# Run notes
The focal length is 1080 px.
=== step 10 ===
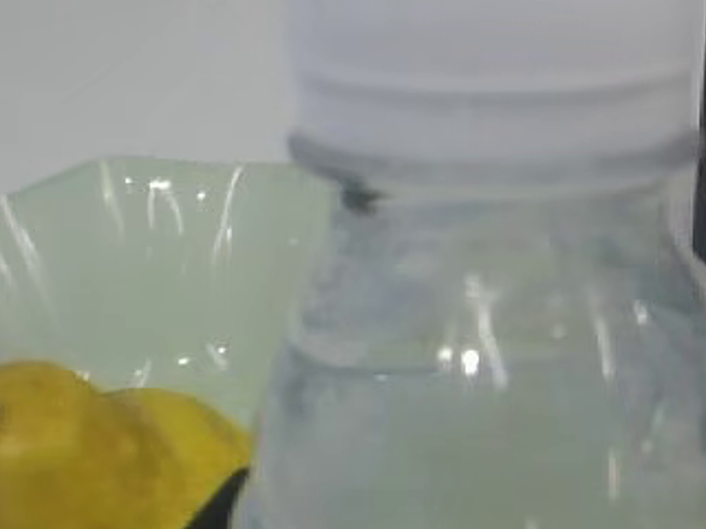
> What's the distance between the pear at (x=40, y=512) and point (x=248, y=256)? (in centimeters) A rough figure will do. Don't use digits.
fifteen centimetres
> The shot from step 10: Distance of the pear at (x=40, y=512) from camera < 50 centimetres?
yes
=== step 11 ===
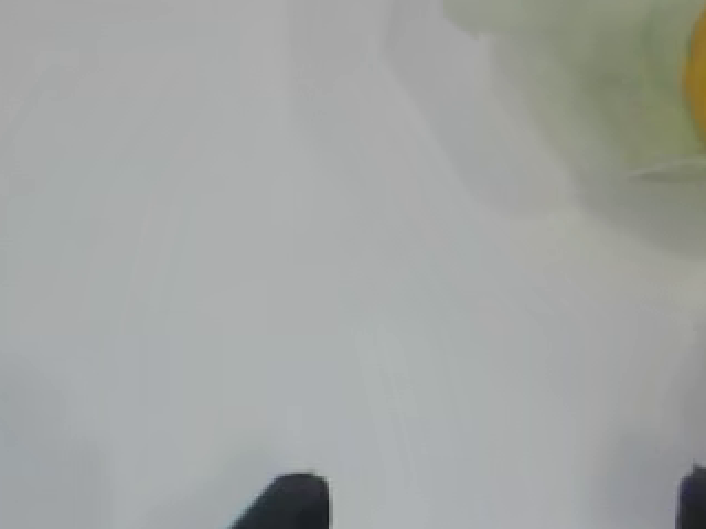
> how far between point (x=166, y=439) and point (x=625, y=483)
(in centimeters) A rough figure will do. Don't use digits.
fourteen centimetres
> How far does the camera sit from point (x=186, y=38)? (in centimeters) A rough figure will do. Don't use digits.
forty-two centimetres
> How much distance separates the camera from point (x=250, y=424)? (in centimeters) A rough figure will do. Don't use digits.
thirty-three centimetres
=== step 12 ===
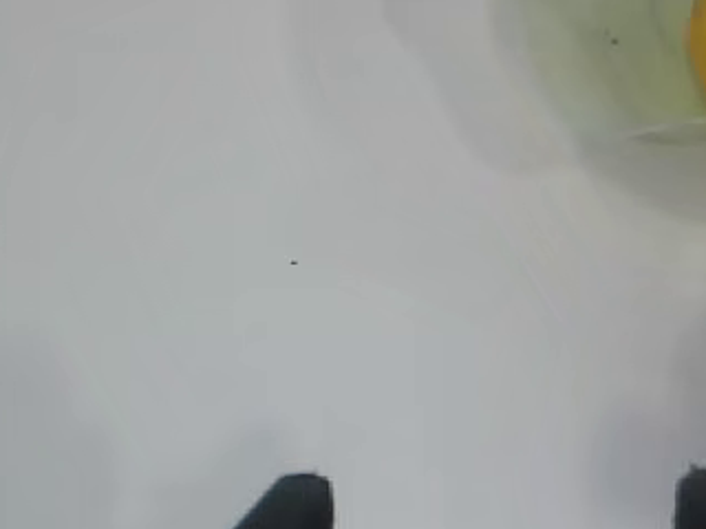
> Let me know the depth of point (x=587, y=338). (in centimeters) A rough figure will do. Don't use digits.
thirty-two centimetres
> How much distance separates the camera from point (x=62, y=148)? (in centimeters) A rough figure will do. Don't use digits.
thirty-nine centimetres
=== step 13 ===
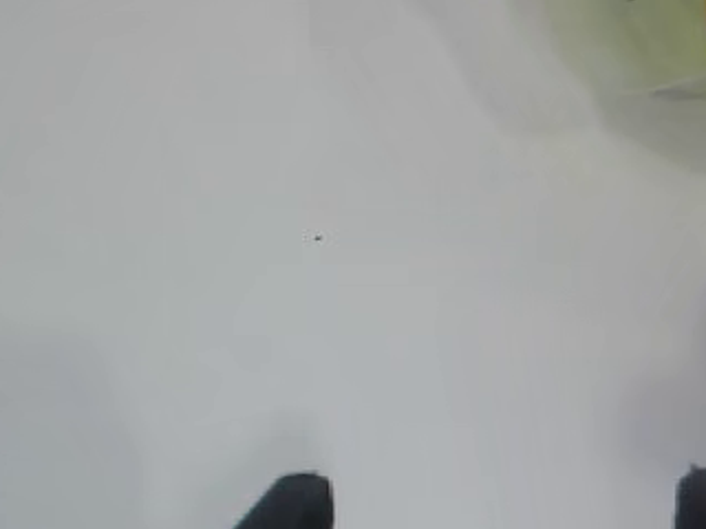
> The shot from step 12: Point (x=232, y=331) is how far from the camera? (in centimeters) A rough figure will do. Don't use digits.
thirty-four centimetres
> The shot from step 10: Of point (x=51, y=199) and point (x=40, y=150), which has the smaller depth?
point (x=51, y=199)
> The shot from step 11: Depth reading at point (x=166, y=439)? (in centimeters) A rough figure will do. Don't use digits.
thirty-four centimetres
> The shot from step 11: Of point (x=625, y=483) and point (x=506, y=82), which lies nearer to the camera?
point (x=625, y=483)
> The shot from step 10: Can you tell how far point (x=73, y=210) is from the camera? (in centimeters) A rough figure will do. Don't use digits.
thirty-four centimetres
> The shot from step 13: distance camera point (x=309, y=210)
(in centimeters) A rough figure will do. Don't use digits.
thirty-five centimetres
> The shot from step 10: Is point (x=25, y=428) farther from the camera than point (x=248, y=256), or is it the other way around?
point (x=248, y=256)
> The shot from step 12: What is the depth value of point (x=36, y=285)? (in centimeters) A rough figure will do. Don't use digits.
thirty-seven centimetres
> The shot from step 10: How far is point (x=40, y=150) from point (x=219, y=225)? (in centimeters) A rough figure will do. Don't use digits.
twenty centimetres
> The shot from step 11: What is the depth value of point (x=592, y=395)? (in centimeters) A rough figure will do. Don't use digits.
thirty-one centimetres
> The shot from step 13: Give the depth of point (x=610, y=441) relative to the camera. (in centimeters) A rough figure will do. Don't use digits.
twenty-nine centimetres
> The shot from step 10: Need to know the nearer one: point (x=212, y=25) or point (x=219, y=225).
point (x=219, y=225)
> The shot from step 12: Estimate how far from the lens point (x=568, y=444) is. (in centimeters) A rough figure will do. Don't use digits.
thirty centimetres
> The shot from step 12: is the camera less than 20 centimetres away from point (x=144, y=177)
no
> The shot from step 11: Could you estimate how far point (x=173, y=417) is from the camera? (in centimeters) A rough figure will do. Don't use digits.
thirty-four centimetres
